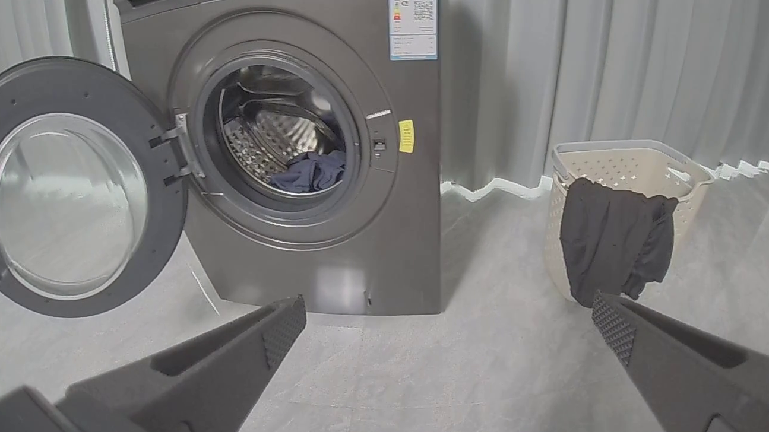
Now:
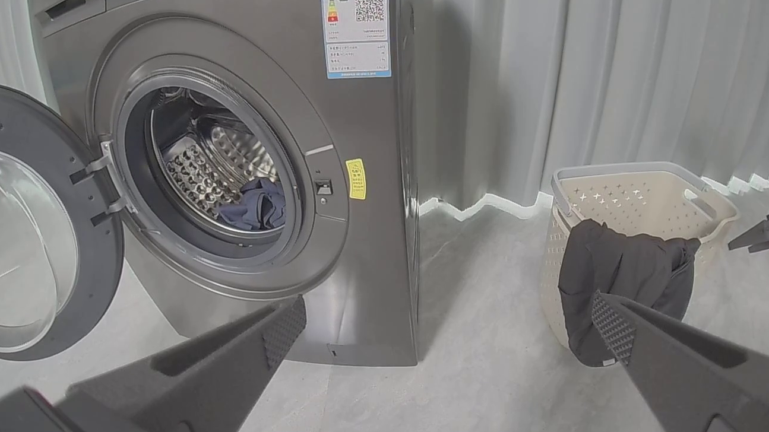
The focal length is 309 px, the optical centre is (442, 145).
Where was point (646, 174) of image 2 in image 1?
[634, 151]
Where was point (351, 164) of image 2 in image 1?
[403, 124]
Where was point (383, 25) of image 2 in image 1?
[432, 23]
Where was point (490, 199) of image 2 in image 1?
[498, 182]
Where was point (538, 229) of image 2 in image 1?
[541, 206]
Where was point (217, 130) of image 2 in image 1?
[260, 116]
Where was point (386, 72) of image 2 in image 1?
[434, 56]
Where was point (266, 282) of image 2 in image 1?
[317, 233]
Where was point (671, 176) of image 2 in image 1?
[658, 153]
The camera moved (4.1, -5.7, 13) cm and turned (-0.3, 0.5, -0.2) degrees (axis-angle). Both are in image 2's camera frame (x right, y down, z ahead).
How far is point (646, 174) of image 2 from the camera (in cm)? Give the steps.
Match in image 1: (634, 151)
Lens distortion: too large to triangulate
Depth by eye ~ 68.2 cm
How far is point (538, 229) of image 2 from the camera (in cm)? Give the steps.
Match in image 1: (541, 206)
Lens distortion: small
With the camera's turn undone = (541, 206) rotated by (0.3, -0.5, 0.2) degrees = (538, 204)
Shift in y = 204 - 229 = -25 px
Pixels from centre = 204 - 145 = 59 px
Depth = (focal length * move down - pixels from centre * move ahead) / shift = (309 * (-5.7) - 59 * 13) / (-25) = (-1761.3 - 767) / (-25) = -2528.3 / (-25) = 101.1 cm
